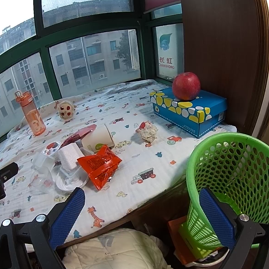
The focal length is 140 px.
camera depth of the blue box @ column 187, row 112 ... 14.1 inches
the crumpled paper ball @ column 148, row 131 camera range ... 15.1 inches
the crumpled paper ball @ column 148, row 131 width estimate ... 2.3 inches
